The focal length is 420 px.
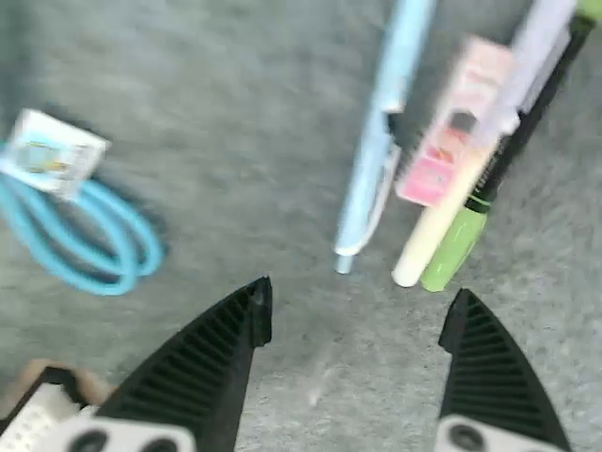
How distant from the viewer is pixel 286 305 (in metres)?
0.202

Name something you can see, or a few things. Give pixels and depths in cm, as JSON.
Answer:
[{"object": "pens", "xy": [450, 203], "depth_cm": 16.2}]

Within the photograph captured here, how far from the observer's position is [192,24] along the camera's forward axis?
0.153m

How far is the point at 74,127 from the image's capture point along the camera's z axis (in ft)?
0.555

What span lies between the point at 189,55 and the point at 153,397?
0.403 feet

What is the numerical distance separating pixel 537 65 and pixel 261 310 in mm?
122

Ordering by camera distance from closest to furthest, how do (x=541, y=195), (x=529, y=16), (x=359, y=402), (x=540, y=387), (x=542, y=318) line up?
(x=540, y=387), (x=529, y=16), (x=541, y=195), (x=542, y=318), (x=359, y=402)

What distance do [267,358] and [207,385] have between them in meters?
0.131

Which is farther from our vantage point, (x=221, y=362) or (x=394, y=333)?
(x=394, y=333)

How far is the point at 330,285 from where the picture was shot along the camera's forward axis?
0.645 feet

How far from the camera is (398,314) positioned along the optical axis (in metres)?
0.203

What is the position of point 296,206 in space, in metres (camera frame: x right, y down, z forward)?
(-0.006, -0.008, 0.180)

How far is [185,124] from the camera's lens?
16.8 cm

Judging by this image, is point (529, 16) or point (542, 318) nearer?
point (529, 16)

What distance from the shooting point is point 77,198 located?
17.8 cm

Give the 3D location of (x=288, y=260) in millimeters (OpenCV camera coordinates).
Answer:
(-10, 15, 191)

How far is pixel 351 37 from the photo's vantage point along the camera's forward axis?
0.153 metres

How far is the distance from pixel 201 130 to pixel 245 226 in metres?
0.044
